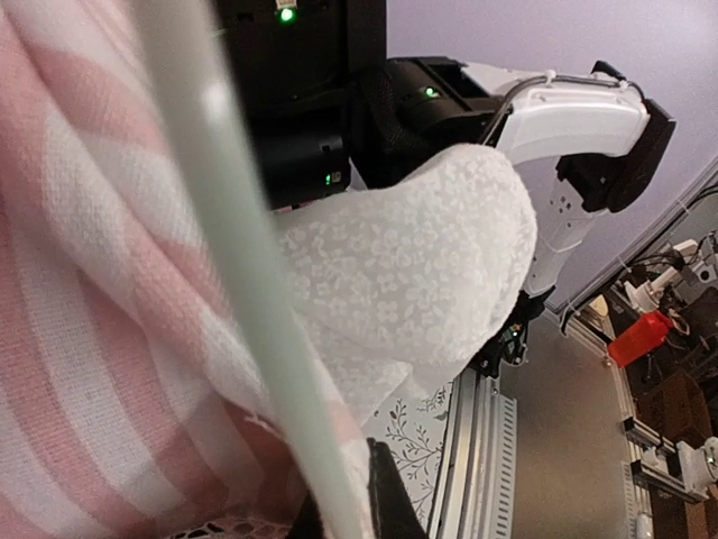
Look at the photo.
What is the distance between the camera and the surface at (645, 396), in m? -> 2.077 m.
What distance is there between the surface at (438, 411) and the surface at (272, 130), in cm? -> 42.1 cm.
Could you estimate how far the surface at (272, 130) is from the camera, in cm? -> 16.0 cm.
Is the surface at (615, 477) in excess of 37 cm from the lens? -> Yes.
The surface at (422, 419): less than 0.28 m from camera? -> No.
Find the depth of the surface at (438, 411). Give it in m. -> 0.465 m.
